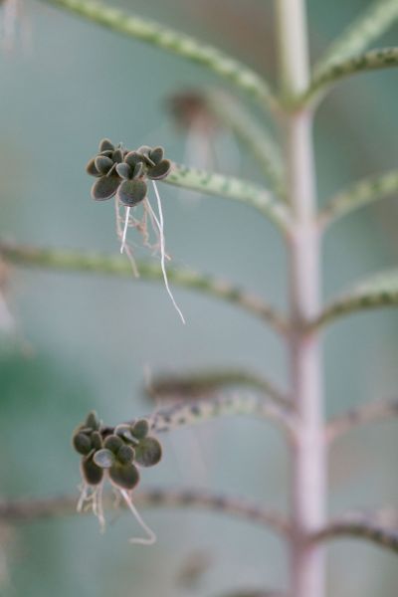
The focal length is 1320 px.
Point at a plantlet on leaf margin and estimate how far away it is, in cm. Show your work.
Location: (131, 190)
Edge pixels: (105, 138), (183, 321)
Span in the image = √((183 - 105)² + (321 - 138)²) = 199 px
Real span ≈ 3.0 cm
Distance = focal length × real span / span in the image = 1320 × 3.0 / 199 = 19.9 cm
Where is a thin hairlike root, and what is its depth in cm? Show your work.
Location: (163, 249)
Edge pixels: (152, 180), (183, 322)
Span in the image = √((183 - 152)² + (322 - 180)²) = 145 px
Real span ≈ 2.4 cm
Distance = focal length × real span / span in the image = 1320 × 2.4 / 145 = 21.8 cm
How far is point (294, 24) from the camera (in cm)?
27.0
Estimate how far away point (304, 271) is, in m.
0.27
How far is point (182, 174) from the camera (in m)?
0.21
